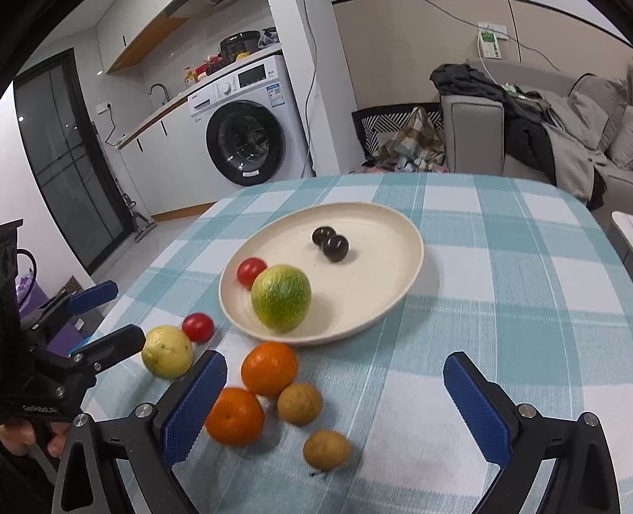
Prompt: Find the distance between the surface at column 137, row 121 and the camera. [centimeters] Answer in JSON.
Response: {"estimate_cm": 177.4}

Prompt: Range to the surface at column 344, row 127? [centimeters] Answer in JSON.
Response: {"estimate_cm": 124.7}

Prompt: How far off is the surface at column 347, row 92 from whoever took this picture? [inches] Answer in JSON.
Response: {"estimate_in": 50.5}

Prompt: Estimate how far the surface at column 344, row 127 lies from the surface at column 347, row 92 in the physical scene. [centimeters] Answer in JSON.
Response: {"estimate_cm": 27.0}

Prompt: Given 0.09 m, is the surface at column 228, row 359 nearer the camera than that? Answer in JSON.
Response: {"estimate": false}

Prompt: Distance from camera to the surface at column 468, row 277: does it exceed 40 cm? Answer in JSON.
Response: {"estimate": false}

